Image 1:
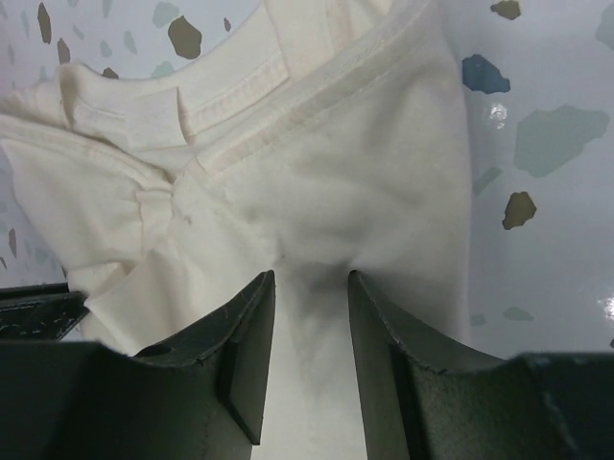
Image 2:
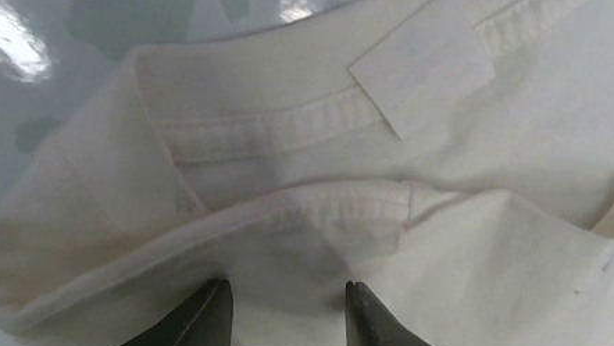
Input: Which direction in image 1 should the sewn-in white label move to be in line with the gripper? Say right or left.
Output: Right.
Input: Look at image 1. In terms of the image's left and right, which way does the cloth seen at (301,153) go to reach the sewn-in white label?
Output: Left.
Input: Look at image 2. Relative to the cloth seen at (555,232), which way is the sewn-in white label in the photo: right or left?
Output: Left.
